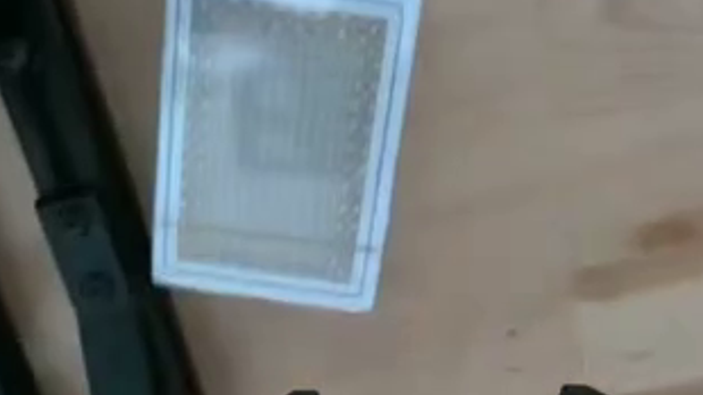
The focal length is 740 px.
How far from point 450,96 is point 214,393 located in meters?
0.127

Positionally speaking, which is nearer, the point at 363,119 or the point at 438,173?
the point at 363,119

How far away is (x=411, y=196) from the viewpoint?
22.8 centimetres

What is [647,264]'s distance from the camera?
0.749ft

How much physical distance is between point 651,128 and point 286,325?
0.129m

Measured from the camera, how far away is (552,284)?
0.232m

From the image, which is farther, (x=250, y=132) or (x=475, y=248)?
(x=475, y=248)

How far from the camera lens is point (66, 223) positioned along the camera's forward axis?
0.216 meters

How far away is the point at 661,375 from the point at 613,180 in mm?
70

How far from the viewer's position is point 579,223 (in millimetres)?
227

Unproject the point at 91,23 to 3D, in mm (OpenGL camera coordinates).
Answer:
(-71, 47, -207)

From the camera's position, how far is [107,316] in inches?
8.65

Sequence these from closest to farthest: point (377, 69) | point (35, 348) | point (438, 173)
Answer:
point (377, 69), point (438, 173), point (35, 348)

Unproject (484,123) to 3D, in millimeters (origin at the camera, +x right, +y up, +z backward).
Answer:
(39, 21, -221)

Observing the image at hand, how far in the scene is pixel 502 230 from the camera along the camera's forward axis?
9.01 inches

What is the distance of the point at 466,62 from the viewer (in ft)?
0.712

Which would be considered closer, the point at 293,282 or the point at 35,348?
the point at 293,282

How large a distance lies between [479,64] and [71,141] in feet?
0.389

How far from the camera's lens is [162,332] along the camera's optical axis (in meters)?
0.225

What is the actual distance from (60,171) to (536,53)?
0.141 m

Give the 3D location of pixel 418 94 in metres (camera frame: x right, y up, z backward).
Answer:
(0.020, 0.030, -0.220)

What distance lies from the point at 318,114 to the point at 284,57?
1.7 centimetres

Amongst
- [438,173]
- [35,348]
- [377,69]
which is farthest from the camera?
[35,348]
